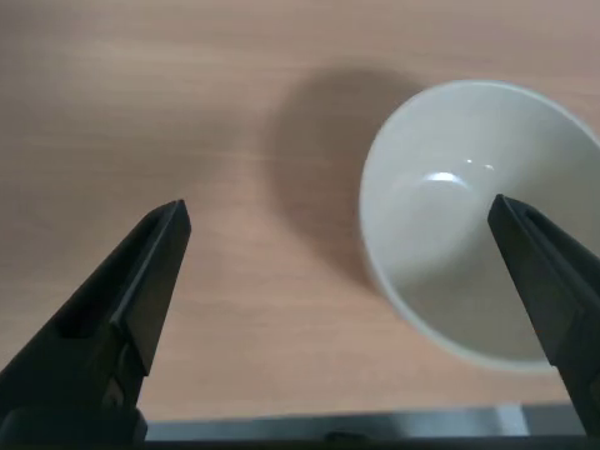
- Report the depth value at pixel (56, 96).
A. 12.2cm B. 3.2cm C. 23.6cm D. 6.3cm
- C
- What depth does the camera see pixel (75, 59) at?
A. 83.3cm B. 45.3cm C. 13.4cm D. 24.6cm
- D
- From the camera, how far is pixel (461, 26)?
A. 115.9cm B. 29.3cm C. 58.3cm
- B
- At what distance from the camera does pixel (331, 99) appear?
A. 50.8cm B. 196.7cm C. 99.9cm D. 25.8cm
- D
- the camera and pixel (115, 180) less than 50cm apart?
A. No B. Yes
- B
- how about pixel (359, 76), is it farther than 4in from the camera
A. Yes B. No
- A
